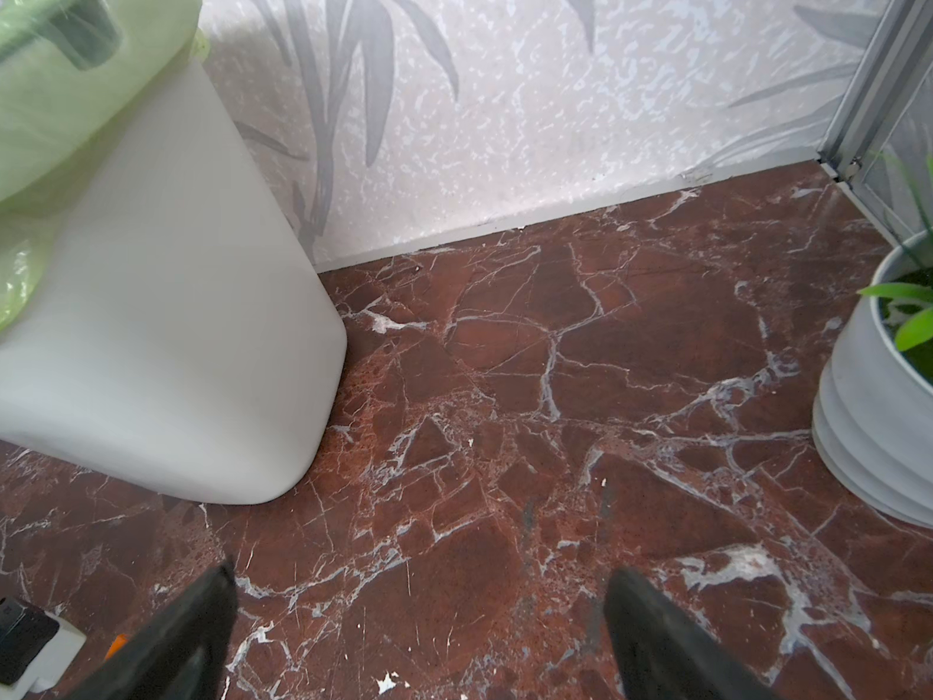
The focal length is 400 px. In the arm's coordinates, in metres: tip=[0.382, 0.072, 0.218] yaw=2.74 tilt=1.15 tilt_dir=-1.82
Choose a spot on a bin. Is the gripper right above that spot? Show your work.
Bin: at (157, 343)
Spot straight below the gripper: (514, 647)
Offset right in the image: about -0.146 m
Offset up in the image: about 0.117 m
Image right, in the arm's axes = (cos(yaw), sin(yaw)) = (cos(2.74), sin(2.74)) = (-0.920, 0.391)
Image up, in the arm's axes = (-sin(yaw), cos(yaw)) = (-0.391, -0.920)
Move = offset right * image right + offset up * image up = -0.146 * (-0.920, 0.391) + 0.117 * (-0.391, -0.920) = (0.089, -0.165) m
Goal = tip + move = (0.382, 0.072) + (0.089, -0.165) = (0.471, -0.093) m
Distance to move = sqrt(0.089^2 + (-0.165)^2) = 0.187 m
Lined up (within 0.02 m)? 0.187 >= 0.02, so no
